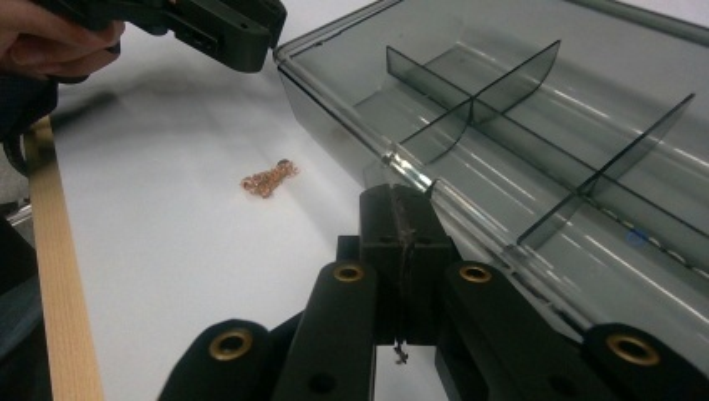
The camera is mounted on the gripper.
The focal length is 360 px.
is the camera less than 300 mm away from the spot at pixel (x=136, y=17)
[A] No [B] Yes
B
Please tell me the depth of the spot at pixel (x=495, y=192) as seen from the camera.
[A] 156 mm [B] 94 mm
A
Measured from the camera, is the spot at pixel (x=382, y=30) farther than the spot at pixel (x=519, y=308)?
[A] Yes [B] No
A
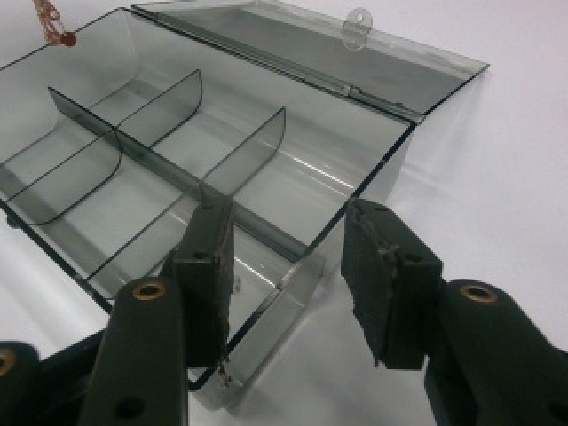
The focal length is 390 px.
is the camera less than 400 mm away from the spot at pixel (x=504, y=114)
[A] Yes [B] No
A
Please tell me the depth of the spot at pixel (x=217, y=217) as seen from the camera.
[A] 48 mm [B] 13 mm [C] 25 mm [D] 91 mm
D
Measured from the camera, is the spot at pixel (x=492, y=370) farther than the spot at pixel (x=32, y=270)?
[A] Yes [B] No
B
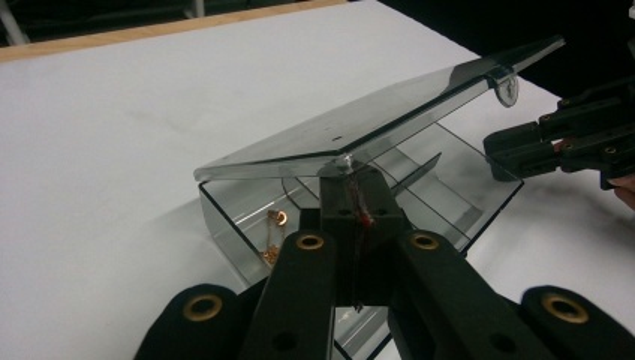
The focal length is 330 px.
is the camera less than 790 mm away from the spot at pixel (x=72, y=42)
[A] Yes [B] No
A
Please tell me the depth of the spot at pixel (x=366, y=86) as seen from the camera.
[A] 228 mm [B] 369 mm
B
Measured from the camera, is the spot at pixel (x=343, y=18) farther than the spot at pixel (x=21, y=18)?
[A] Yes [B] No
B
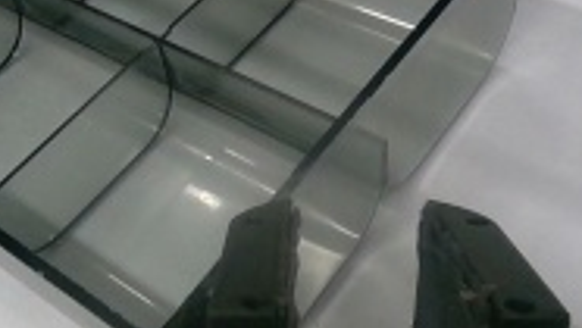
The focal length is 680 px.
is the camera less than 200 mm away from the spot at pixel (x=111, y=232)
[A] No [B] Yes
B
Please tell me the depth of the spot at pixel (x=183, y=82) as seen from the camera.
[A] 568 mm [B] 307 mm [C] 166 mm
C
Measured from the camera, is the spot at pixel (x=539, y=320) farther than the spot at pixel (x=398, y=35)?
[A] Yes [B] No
B
